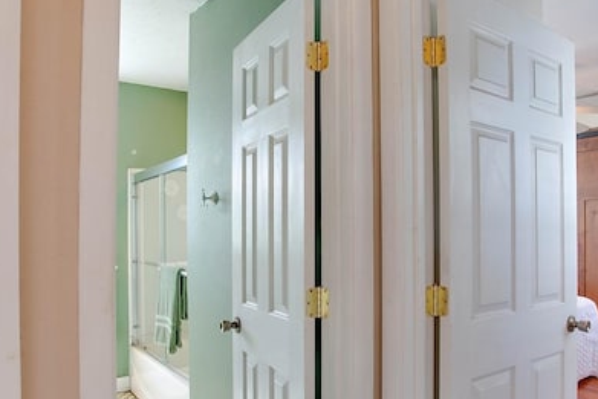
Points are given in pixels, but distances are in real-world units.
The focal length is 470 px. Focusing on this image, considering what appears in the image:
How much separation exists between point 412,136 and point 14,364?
1064 mm

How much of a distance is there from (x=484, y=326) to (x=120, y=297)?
3.23m

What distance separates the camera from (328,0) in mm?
1415

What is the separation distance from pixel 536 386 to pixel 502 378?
0.21m

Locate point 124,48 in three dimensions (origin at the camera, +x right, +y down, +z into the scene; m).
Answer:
(-1.18, -1.01, 3.29)

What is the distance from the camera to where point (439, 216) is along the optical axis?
4.42 ft

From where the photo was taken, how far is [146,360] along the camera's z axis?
3479 mm

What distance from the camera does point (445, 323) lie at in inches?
51.4

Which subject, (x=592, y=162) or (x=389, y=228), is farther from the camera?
(x=592, y=162)

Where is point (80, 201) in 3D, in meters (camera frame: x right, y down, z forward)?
(-0.42, 0.01, 0.91)

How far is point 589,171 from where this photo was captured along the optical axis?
481 cm

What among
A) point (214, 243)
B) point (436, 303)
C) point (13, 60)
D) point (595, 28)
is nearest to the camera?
point (13, 60)

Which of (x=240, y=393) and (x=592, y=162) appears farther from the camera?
(x=592, y=162)

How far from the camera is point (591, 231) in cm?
475

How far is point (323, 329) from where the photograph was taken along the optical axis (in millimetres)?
1367

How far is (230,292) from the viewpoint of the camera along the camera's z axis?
2105 mm

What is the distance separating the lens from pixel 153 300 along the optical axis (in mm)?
3752

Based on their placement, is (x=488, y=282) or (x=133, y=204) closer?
(x=488, y=282)

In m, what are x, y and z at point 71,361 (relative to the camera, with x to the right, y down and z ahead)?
(-0.44, 0.32, 0.89)

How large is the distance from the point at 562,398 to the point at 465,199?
3.09 ft

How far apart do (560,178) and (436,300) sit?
80 centimetres

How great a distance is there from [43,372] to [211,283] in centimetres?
142

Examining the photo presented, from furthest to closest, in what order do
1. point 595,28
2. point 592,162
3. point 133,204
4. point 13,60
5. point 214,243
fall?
point 592,162 > point 133,204 > point 595,28 > point 214,243 > point 13,60
